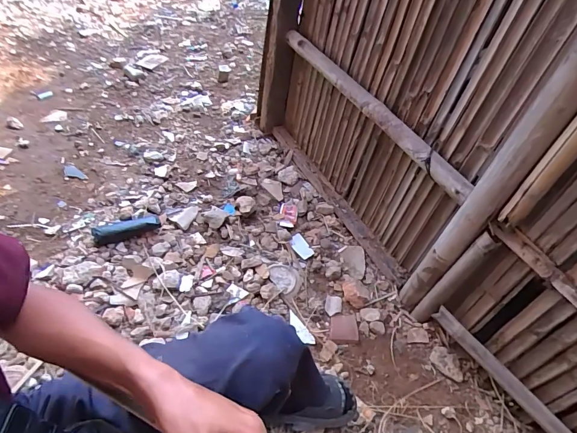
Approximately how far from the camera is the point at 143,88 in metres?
1.97

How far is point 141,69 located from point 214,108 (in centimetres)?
60.1

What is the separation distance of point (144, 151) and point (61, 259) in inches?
23.67

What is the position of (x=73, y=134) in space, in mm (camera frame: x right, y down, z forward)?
(-972, -371, 1679)

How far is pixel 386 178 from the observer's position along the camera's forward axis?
128.4 centimetres

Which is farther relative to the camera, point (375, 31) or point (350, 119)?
point (350, 119)

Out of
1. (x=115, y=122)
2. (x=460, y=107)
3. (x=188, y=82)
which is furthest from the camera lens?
(x=188, y=82)

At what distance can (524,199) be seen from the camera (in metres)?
0.83

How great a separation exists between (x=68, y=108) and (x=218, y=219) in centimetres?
107.6

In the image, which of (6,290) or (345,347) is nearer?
(6,290)

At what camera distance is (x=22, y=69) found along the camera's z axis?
203.4 centimetres

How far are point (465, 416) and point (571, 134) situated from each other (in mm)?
786

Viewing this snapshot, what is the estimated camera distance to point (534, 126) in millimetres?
775

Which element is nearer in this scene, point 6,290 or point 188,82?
point 6,290

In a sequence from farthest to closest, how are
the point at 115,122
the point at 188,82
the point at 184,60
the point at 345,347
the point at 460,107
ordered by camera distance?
1. the point at 184,60
2. the point at 188,82
3. the point at 115,122
4. the point at 345,347
5. the point at 460,107

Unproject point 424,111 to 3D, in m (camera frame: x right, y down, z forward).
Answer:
(0.392, -0.302, 1.075)

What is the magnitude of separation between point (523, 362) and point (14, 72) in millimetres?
2622

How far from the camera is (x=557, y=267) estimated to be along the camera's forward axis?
2.840 feet

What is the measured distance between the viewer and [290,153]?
1691 millimetres

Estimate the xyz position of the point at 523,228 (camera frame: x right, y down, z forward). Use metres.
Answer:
(0.567, 0.030, 0.898)

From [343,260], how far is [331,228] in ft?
0.50

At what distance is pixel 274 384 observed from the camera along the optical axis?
0.48 meters

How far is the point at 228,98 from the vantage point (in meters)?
2.02
